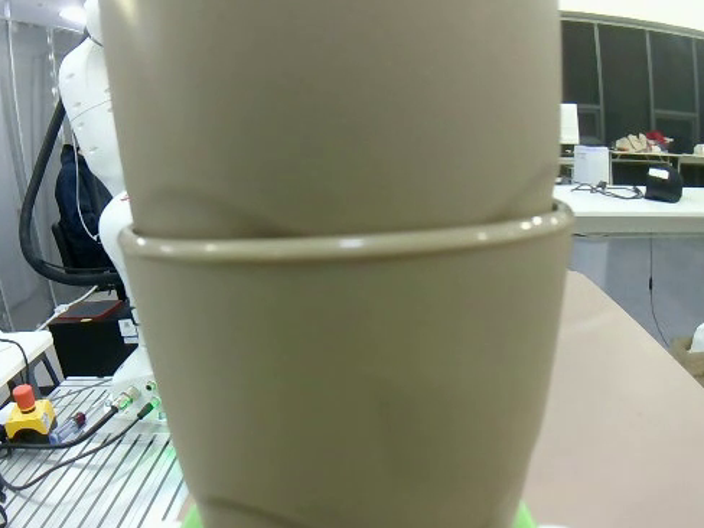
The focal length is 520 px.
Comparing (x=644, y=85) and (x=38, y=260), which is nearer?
(x=38, y=260)

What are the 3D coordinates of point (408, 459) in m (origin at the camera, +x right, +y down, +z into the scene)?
(0.008, 0.027, 0.068)

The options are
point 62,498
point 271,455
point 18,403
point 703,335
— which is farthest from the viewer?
point 703,335

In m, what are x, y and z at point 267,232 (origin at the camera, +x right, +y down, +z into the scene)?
(-0.010, -0.004, 0.061)

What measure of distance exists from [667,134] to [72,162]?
6.37 metres

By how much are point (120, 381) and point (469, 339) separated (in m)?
0.90

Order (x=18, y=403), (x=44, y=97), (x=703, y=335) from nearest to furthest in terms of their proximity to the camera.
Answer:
(x=18, y=403), (x=703, y=335), (x=44, y=97)

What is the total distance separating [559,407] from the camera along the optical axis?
54.1 centimetres

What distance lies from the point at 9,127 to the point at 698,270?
591.2 cm

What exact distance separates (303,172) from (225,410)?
0.04 metres

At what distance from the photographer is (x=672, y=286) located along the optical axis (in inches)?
132.00

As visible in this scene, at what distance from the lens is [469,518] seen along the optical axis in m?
0.08

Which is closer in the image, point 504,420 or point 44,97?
point 504,420

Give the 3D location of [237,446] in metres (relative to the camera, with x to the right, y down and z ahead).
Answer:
(-0.016, 0.026, 0.070)

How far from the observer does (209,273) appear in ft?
0.20

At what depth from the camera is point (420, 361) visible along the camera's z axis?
0.06m

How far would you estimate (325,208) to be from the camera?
0.06 metres

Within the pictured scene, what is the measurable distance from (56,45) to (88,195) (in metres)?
2.79

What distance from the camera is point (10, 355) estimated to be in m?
0.88

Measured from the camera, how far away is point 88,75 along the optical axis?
678mm

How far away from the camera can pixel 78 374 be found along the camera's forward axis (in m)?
2.14

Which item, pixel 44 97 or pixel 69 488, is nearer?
pixel 69 488

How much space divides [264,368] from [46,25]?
17.904ft
